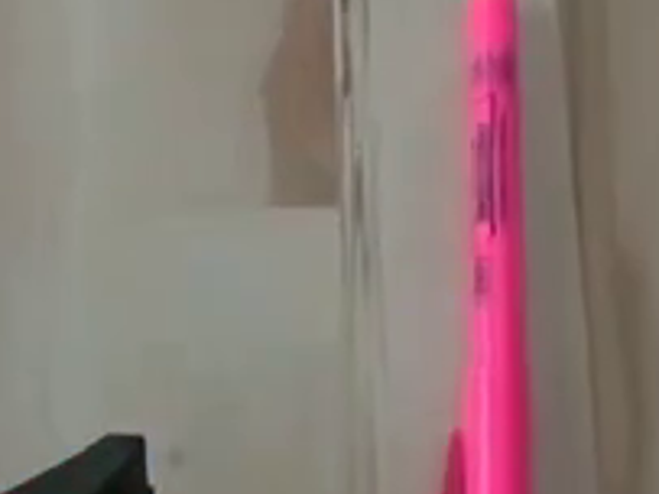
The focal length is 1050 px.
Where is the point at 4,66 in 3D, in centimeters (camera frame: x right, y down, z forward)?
(-6.0, -3.4, 20.4)

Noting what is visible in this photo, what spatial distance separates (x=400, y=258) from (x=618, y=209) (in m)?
0.043

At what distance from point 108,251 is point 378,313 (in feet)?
0.164

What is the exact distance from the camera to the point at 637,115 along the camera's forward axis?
204 mm

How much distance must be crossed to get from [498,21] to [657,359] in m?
0.071

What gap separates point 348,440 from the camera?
185mm

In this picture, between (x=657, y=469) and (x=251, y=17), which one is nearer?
(x=657, y=469)

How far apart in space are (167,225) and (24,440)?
0.149 ft

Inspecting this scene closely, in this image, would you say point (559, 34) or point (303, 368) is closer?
point (303, 368)

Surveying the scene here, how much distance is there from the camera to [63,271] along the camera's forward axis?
19.3cm

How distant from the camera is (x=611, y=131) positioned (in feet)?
0.667

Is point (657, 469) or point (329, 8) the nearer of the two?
point (657, 469)

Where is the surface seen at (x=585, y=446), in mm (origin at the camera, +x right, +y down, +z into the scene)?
(46, 36, 186)

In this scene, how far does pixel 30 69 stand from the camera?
0.670 feet

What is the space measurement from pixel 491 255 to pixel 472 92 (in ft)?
0.110

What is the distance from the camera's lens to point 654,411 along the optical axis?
0.616 ft

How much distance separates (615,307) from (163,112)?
0.092 metres

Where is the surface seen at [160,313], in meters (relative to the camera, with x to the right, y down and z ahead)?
(-0.030, 0.012, 0.191)

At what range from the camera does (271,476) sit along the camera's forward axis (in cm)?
18.3

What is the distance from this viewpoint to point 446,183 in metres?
0.199

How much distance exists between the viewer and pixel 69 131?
0.201 metres
